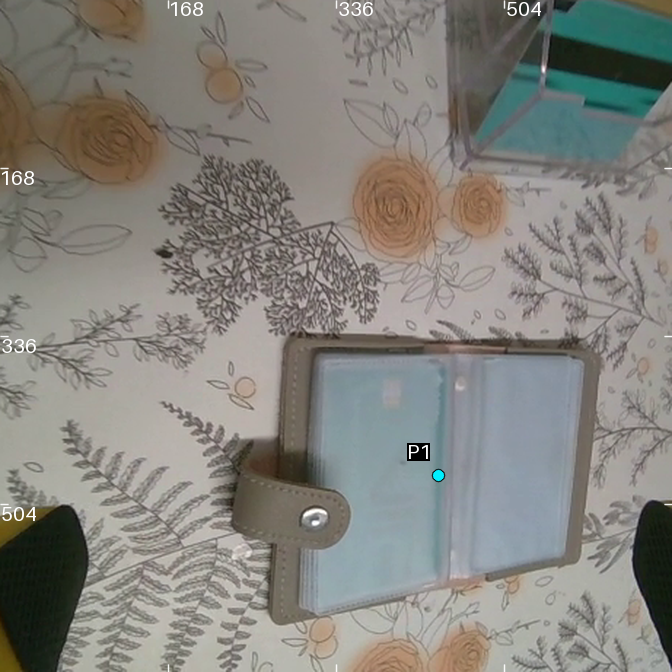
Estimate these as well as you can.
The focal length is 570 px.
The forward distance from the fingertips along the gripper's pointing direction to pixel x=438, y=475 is 11 centimetres.
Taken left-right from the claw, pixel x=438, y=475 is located 3 centimetres right.
